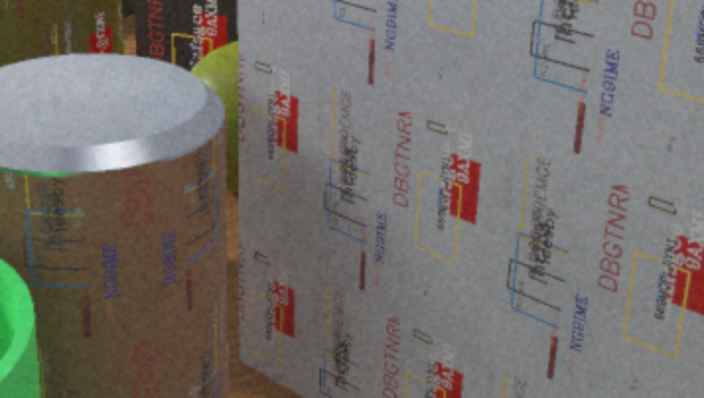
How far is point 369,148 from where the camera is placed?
1.118 feet

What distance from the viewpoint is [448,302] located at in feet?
1.113

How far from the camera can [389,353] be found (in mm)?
361

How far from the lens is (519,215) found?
1.031 feet

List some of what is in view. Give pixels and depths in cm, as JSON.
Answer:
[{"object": "can", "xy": [111, 276], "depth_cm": 27.1}]

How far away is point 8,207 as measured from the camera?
0.263 metres

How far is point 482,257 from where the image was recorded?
12.85 inches
